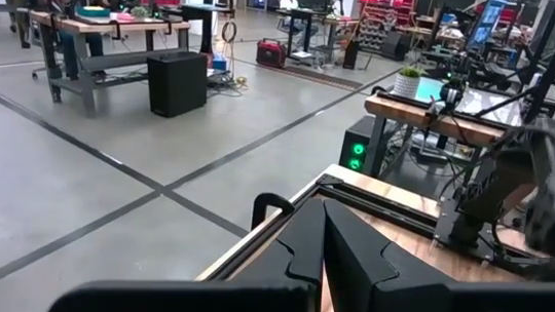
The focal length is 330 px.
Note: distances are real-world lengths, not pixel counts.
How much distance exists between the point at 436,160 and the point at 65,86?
3.406 metres

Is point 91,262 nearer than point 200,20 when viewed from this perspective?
Yes

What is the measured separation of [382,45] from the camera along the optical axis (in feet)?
18.191

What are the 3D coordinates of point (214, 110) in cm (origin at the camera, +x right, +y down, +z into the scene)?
(-68.7, -50.1, 370.3)

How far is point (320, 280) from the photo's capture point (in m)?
0.061

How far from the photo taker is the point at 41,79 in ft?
12.752

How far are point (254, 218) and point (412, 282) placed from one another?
0.770 meters

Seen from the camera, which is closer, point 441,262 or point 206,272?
point 206,272

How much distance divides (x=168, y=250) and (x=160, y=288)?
6.216 ft

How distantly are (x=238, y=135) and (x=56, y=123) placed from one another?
1.572 metres

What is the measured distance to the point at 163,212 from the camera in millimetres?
2057

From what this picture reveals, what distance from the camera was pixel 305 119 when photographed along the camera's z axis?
3.769 meters

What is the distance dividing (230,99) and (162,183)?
1.987 meters

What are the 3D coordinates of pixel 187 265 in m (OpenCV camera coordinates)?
(-0.451, 0.552, 1.700)

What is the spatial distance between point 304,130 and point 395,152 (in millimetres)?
1088

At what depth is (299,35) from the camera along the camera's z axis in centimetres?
585.9

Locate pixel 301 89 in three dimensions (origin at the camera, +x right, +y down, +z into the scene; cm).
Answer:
(35.6, -95.8, 481.5)

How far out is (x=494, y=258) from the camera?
697 millimetres

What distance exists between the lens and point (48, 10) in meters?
2.931

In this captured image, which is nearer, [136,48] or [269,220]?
[269,220]

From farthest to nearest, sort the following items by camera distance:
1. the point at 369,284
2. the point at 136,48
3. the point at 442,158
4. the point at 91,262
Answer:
the point at 136,48, the point at 442,158, the point at 91,262, the point at 369,284

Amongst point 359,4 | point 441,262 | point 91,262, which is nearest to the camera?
point 441,262

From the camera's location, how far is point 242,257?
2.141 ft
